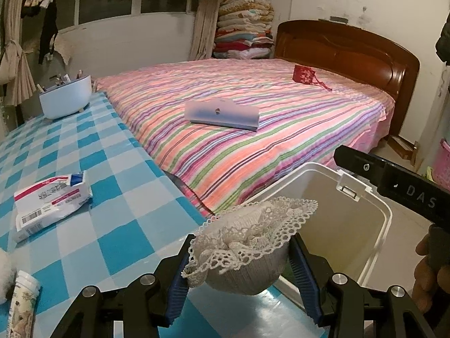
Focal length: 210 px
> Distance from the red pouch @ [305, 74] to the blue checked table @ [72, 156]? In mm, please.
roughly 1090 millimetres
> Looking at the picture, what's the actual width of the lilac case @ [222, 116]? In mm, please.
roughly 59 millimetres
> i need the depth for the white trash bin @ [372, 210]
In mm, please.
roughly 293 millimetres
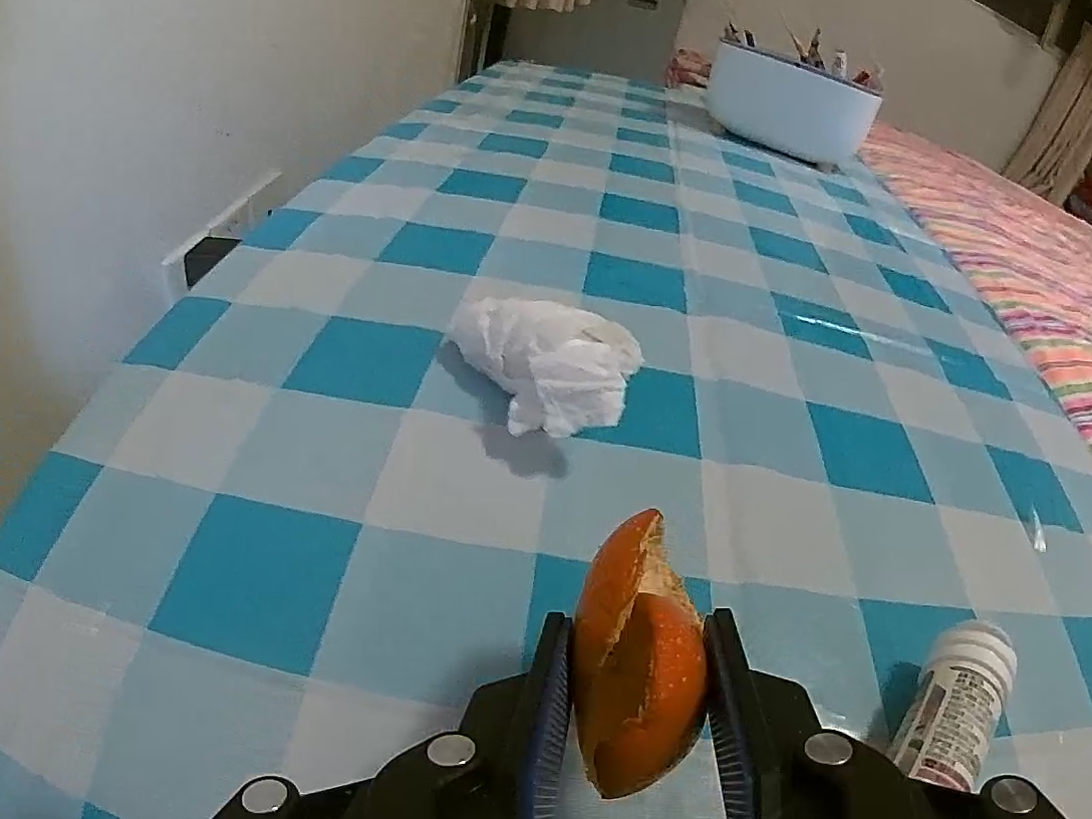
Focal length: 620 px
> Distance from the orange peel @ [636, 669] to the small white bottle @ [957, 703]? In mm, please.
roughly 112 millimetres
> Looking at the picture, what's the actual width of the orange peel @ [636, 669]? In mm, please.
roughly 24 millimetres
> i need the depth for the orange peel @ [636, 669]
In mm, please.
roughly 100 millimetres
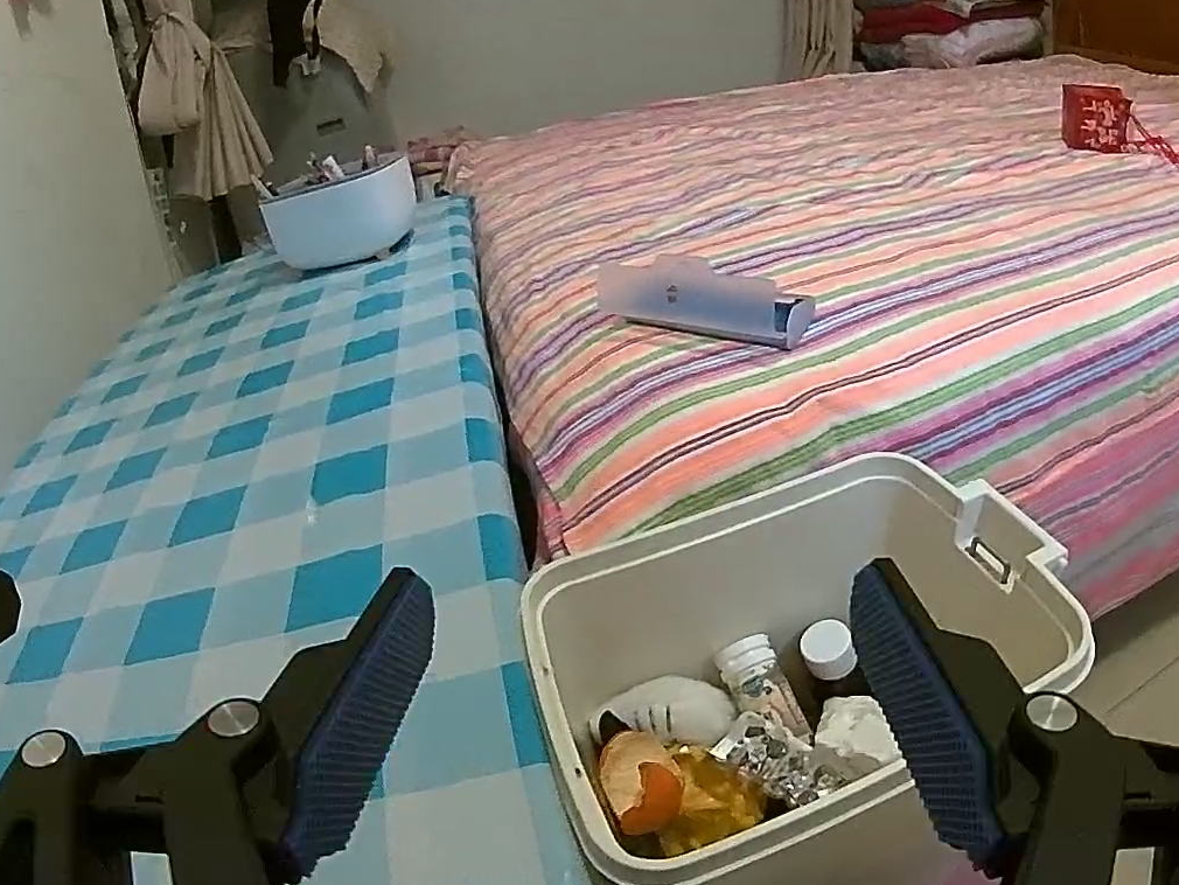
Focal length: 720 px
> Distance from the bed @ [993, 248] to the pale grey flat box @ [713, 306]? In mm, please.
roughly 310 millimetres
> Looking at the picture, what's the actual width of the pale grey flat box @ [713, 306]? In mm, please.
roughly 51 millimetres
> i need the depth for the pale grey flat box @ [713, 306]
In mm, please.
roughly 513 millimetres
